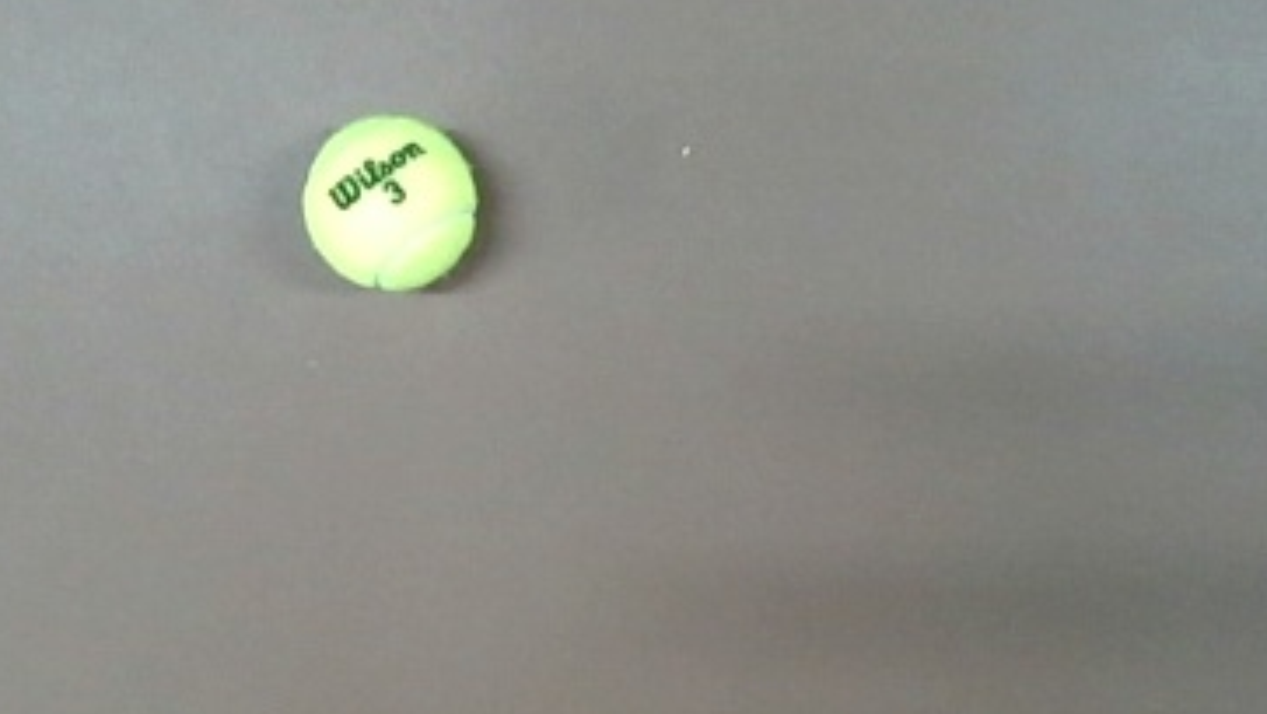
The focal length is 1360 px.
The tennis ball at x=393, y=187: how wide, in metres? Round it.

0.07 metres.

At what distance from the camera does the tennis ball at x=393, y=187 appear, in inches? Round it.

20 inches.

